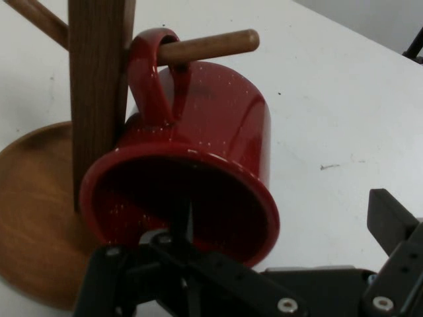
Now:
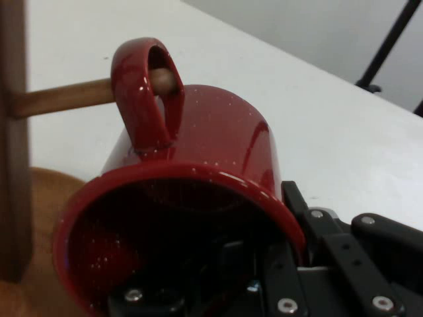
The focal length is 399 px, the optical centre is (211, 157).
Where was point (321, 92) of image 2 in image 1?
[371, 61]
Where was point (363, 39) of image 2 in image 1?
[411, 10]
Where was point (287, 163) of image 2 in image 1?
[337, 128]
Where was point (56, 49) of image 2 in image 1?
hidden
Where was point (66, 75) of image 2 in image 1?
hidden
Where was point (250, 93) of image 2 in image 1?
[300, 61]
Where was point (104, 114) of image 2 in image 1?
hidden
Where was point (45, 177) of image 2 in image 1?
hidden
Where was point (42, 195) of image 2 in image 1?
hidden
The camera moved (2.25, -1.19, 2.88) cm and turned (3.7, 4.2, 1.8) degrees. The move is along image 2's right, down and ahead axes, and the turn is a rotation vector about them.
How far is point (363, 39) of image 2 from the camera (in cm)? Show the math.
In image 1: (411, 10)
Lens distortion: small
Without the rotation = (411, 10) rotated by (-3.7, -4.2, -1.8) degrees = (368, 37)
Parallax in x = 368 − 363 = 5 px, too small to triangulate
Depth by eye ≈ 91.3 cm
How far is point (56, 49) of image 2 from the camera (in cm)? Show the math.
In image 1: hidden, so can't triangulate
Depth by eye ≈ 42.1 cm
